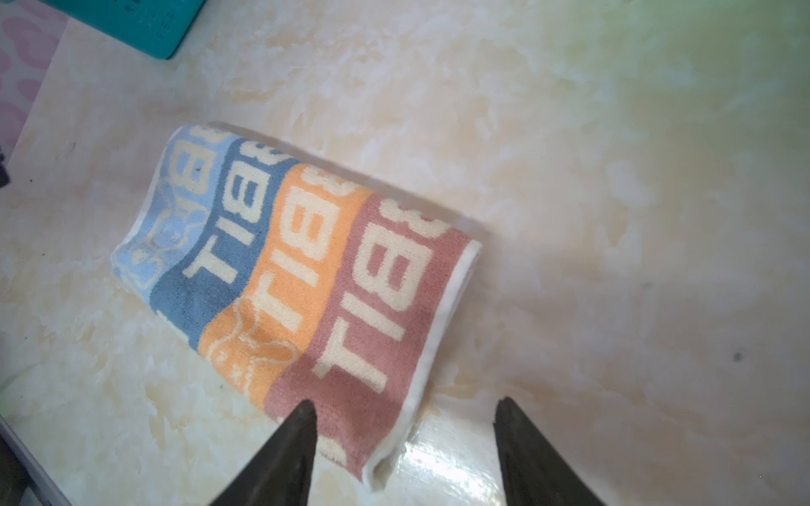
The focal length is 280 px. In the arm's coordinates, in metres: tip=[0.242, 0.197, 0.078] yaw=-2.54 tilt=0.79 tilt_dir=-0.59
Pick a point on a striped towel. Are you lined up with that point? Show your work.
Striped towel: pixel (308, 281)
Where the gripper would land, going straight down: (443, 382)
Gap right in the picture ≈ -0.078 m
Gap up in the picture ≈ 0.054 m
Picture right, in the arm's axes = (cos(yaw), sin(yaw)) = (cos(-2.54), sin(-2.54)) = (-0.824, -0.566)
Picture up, in the arm's axes = (-sin(yaw), cos(yaw)) = (0.566, -0.824)
Move = gap right × picture right + gap up × picture up = -0.078 × (-0.824, -0.566) + 0.054 × (0.566, -0.824) = (0.095, 0.000) m
Goal = tip + move = (0.242, 0.197) + (0.095, 0.000) = (0.337, 0.197) m
Length of the move = √(0.095² + 0.000²) = 0.095 m
Lined up (within 0.02 m)? 0.095 ≥ 0.02, so no
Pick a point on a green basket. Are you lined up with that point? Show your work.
Green basket: pixel (150, 25)
Where the gripper would land, going straight down: (443, 382)
Gap right in the picture ≈ -0.266 m
Gap up in the picture ≈ 0.298 m
Picture right, in the arm's axes = (cos(yaw), sin(yaw)) = (cos(-2.54), sin(-2.54)) = (-0.824, -0.566)
Picture up, in the arm's axes = (-sin(yaw), cos(yaw)) = (0.566, -0.824)
Move = gap right × picture right + gap up × picture up = -0.266 × (-0.824, -0.566) + 0.298 × (0.566, -0.824) = (0.388, -0.095) m
Goal = tip + move = (0.242, 0.197) + (0.388, -0.095) = (0.630, 0.102) m
Length of the move = √(0.388² + (-0.095)²) = 0.399 m
Lined up (within 0.02 m)? 0.399 ≥ 0.02, so no
